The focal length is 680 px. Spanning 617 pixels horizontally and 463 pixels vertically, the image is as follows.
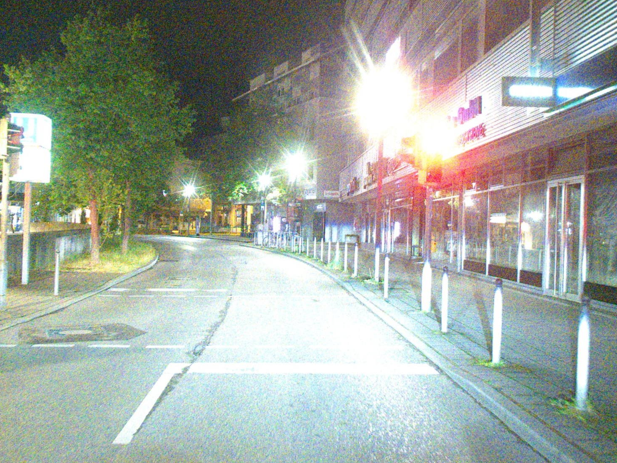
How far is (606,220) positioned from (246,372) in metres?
8.50

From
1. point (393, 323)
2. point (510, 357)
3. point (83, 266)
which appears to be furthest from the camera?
point (83, 266)

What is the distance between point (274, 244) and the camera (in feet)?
137

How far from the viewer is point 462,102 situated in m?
17.4

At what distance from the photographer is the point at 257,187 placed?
5311 centimetres

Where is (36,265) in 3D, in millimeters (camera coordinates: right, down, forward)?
(-7686, 913, 19073)

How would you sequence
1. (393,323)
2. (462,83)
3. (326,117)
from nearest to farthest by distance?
(393,323) < (462,83) < (326,117)

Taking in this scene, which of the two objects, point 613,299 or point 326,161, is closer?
point 613,299

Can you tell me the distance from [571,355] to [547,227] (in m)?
7.79

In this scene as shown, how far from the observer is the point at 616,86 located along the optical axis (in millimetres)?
9424

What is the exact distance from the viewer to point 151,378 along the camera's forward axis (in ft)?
22.2

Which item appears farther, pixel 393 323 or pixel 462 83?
pixel 462 83

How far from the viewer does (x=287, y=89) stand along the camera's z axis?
62244 mm

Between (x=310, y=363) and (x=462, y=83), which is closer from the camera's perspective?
(x=310, y=363)

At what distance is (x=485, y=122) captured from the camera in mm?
15487

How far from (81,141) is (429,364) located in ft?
49.7

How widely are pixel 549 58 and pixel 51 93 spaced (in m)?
13.7

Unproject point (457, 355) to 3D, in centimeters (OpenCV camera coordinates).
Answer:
(174, 138, 797)

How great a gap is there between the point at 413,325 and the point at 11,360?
18.5 feet

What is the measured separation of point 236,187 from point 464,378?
46.6 metres

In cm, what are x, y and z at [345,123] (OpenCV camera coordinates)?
(242, -665, 4389)

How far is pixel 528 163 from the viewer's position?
55.4ft

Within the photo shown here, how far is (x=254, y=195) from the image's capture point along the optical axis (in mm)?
55317
